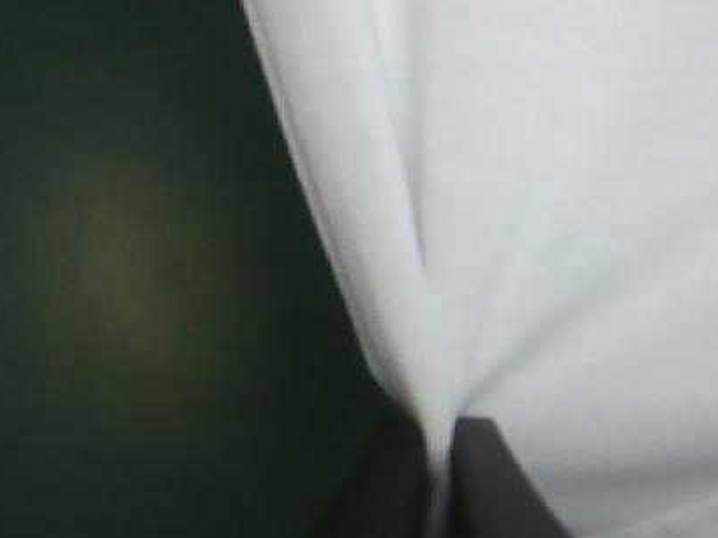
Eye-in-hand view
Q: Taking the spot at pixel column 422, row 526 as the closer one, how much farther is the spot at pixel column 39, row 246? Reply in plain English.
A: The gap is 11.8 centimetres.
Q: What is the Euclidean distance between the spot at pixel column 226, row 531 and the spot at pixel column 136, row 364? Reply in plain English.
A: Somewhere around 4.8 centimetres.
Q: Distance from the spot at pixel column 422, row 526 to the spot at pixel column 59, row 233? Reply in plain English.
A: About 14.6 centimetres.
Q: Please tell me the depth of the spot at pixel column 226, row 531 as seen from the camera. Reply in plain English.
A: Maybe 22.7 centimetres.
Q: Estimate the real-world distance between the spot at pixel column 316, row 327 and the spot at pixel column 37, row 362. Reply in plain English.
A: Around 6.9 centimetres.
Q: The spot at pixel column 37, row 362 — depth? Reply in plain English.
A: Somewhere near 22.3 centimetres.
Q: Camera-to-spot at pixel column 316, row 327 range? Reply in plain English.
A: 21.4 centimetres.
